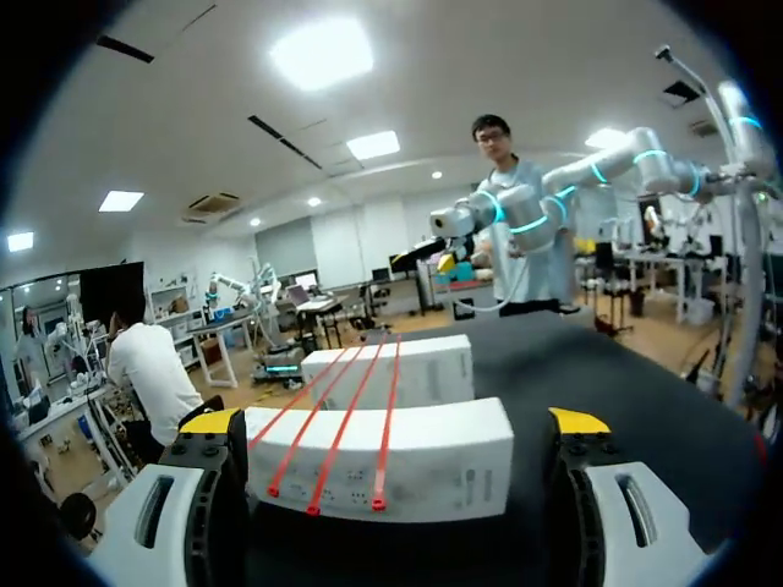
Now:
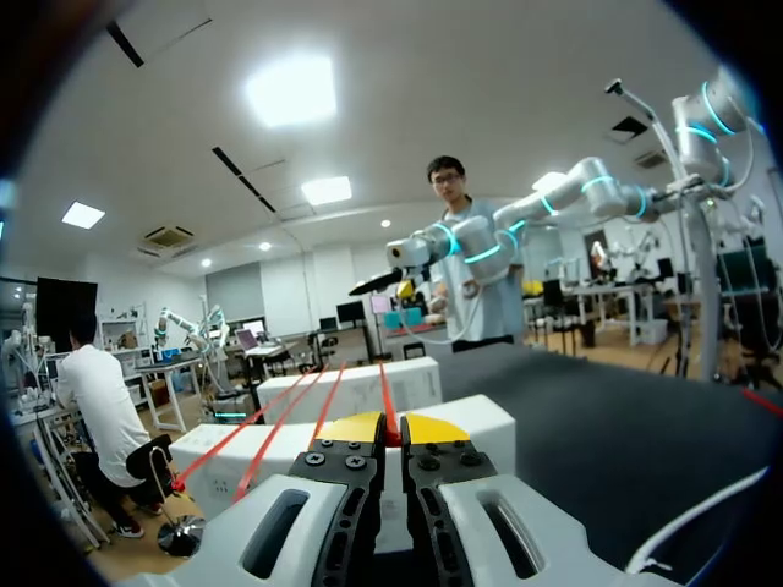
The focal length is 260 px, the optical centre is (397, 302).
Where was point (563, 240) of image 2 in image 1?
[617, 200]
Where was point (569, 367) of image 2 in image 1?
[606, 352]
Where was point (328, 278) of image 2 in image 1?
[380, 229]
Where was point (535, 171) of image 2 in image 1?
[587, 125]
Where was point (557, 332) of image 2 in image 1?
[607, 295]
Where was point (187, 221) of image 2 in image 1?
[231, 187]
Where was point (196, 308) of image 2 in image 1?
[247, 268]
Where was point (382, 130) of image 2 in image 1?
[424, 84]
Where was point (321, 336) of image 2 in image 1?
[373, 288]
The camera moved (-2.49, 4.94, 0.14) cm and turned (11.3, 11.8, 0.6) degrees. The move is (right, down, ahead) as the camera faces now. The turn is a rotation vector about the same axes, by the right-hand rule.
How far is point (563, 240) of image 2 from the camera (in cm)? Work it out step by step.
Match in image 1: (617, 200)
Lens distortion: too large to triangulate
Depth by eye ≈ 509.4 cm
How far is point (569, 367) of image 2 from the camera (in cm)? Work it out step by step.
Match in image 1: (606, 352)
Lens distortion: too large to triangulate
Depth by eye ≈ 48.7 cm
